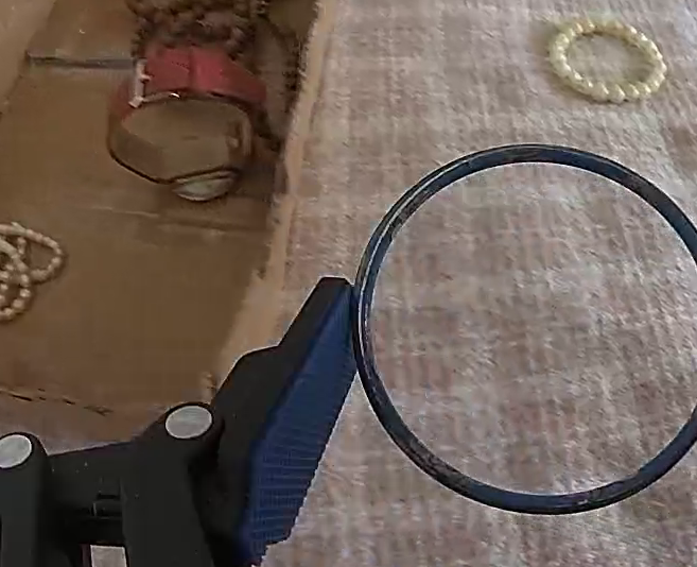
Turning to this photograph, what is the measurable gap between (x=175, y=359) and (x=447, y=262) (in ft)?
0.345

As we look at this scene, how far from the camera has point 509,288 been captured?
23.3 cm

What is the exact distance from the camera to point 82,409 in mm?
213

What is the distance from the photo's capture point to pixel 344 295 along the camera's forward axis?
0.386 feet

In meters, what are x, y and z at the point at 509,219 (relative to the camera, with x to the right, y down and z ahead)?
(0.062, -0.025, 0.246)

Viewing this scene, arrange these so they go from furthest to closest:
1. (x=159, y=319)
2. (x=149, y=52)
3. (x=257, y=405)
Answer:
1. (x=149, y=52)
2. (x=159, y=319)
3. (x=257, y=405)

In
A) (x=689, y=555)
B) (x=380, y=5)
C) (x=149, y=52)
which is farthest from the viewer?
(x=380, y=5)

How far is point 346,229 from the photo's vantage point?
9.86 inches

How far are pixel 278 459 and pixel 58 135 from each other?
23.7 cm

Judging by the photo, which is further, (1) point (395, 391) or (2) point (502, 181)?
(2) point (502, 181)

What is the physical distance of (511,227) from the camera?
245 mm

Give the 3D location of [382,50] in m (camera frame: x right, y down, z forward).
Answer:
(0.014, -0.110, 0.299)

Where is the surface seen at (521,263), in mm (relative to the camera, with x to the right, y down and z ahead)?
(64, -7, 237)

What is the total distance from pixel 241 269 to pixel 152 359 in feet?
0.155

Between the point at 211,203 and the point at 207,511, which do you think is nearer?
the point at 207,511

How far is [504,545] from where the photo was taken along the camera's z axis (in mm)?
192

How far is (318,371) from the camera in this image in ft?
0.344

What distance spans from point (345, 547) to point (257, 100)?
0.152 meters

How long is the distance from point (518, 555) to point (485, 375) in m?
0.064

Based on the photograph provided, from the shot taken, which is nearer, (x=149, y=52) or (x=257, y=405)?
(x=257, y=405)

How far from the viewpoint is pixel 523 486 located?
0.658ft

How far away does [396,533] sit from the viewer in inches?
7.77
